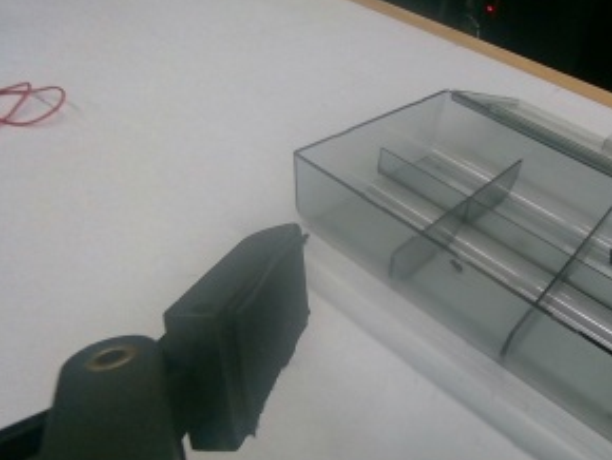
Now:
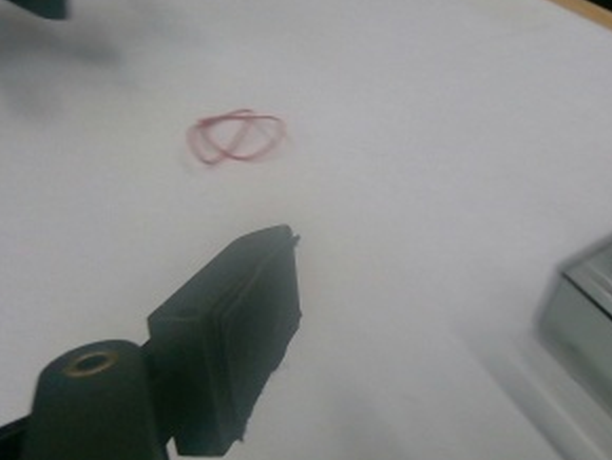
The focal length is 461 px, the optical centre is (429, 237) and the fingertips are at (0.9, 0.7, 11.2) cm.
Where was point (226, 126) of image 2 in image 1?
[4, 99]
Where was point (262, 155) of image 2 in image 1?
[42, 120]
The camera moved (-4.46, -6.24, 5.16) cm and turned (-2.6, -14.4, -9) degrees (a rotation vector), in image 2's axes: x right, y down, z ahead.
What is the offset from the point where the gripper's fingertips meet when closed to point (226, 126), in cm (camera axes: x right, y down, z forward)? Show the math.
Same point in image 1: (4, 99)
Lens distortion: small
Corrected for the turn = (4, 99) rotated by (2.6, 14.4, 9) degrees = (199, 53)
Parallax in y = 53 - 126 = -73 px
Pixels from centre = 53 - 237 = -184 px
Depth = (focal length × move down - pixels from centre × move ahead) / parallax = (461 × (-6.24) - (-184) × 5.16) / (-73) = (-2876.64 - (-949.44)) / (-73) = -1927.2 / (-73) = 26.4 cm
Right of the camera = (x - centre x) × depth / focal length = (226 - 429) × 26.4 / 461 = -11.6 cm
Down from the camera = (y - centre y) × depth / focal length = (126 - 237) × 26.4 / 461 = -6.4 cm
Offset = (right, down, depth) - fingertips = (-11.6, -6.4, 26.4) - (0.9, 0.7, 11.2) = (-12.5, -7.1, 15.2) cm
Between the fingers? no
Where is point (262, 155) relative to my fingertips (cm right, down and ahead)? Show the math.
Same point in image 1: (42, 120)
Lens distortion: small
Corrected for the turn = (42, 120) rotated by (2.6, 14.4, 9) degrees = (224, 73)
Parallax in y = 73 - 155 = -82 px
Pixels from centre = 73 - 237 = -164 px
Depth = (focal length × move down - pixels from centre × move ahead) / parallax = (461 × (-6.24) - (-164) × 5.16) / (-82) = (-2876.64 - (-846.24)) / (-82) = -2030.4 / (-82) = 24.8 cm
Right of the camera = (x - centre x) × depth / focal length = (262 - 429) × 24.8 / 461 = -9.0 cm
Down from the camera = (y - centre y) × depth / focal length = (155 - 237) × 24.8 / 461 = -4.4 cm
Offset = (right, down, depth) - fingertips = (-9.0, -4.4, 24.8) - (0.9, 0.7, 11.2) = (-9.9, -5.1, 13.6) cm
Between the fingers? no
